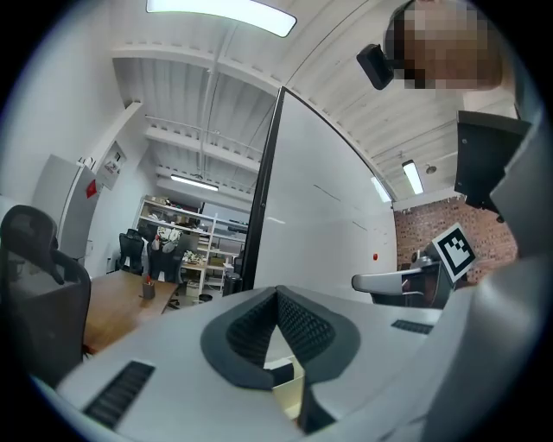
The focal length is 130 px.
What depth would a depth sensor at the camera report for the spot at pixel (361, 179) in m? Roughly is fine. 0.6 m.
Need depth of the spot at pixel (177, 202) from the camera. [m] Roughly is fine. 4.8 m.
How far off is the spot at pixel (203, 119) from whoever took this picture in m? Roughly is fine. 1.6 m.
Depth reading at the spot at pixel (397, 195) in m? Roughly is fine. 3.3 m.
